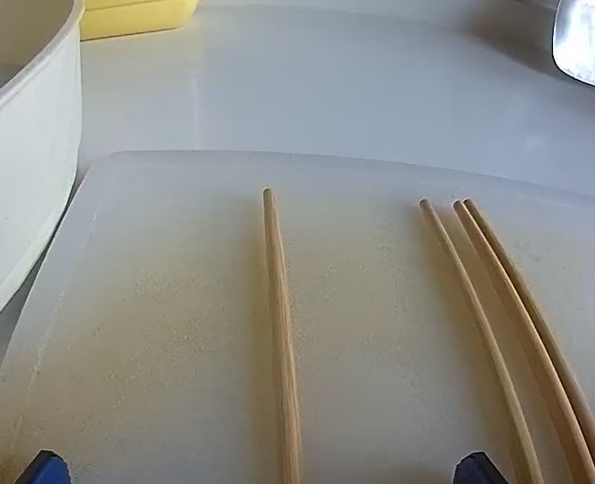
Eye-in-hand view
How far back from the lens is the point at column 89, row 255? 6.1 inches
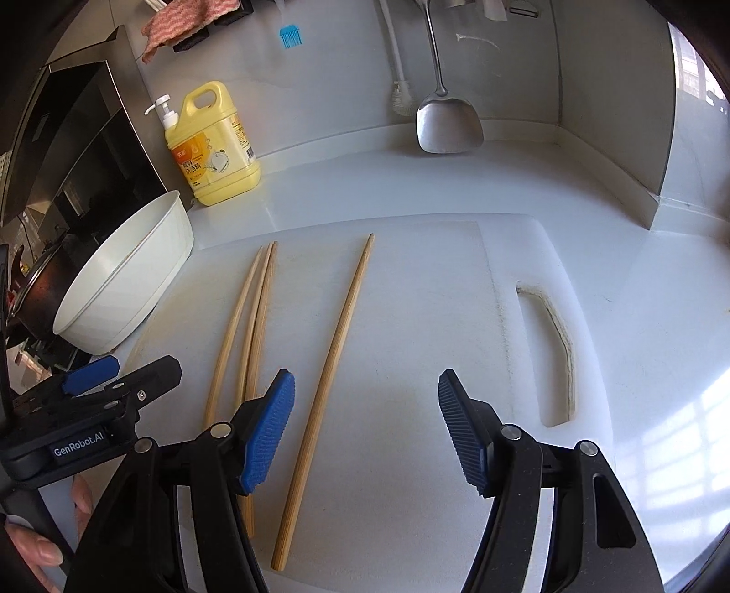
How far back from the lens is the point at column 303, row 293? 8.1 inches
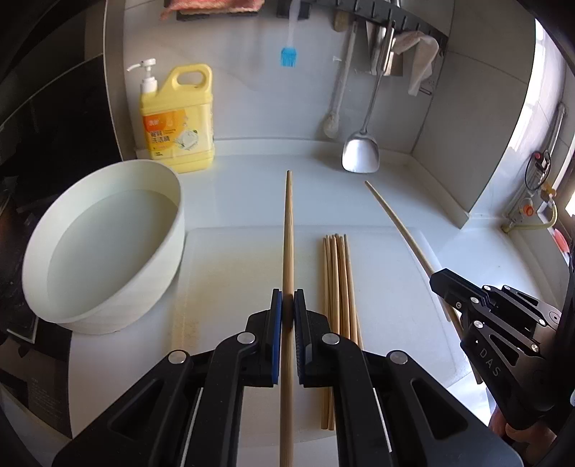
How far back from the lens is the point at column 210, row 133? 14.4 inches
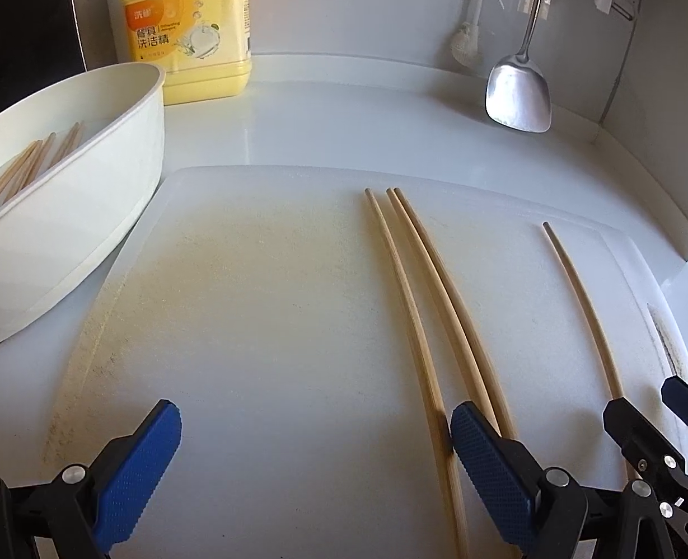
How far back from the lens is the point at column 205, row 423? 4.3 inches
